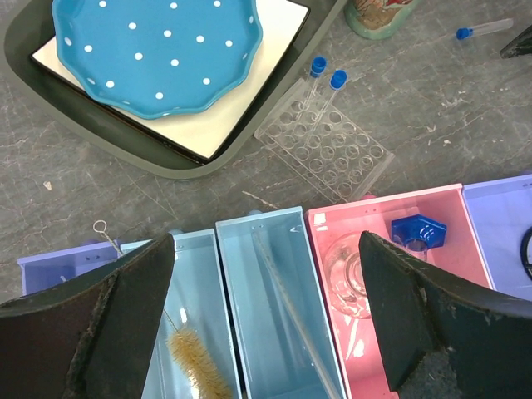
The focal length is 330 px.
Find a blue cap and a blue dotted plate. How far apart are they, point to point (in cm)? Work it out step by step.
Blue cap: pixel (338, 79), depth ≈ 29.5 cm
Blue dotted plate: pixel (154, 58), depth ≈ 32.2 cm
Gap across the image ≈ 18.1 cm
Depth gap = 32.2 - 29.5 = 2.7 cm
Distance = sqrt(gap across the image^2 + depth gap^2) = sqrt(18.1^2 + 2.7^2) = 18.3 cm
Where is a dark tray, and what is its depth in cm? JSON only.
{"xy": [27, 28], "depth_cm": 31.7}
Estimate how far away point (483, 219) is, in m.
0.372
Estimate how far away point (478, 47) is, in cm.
43.3
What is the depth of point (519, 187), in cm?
37.1
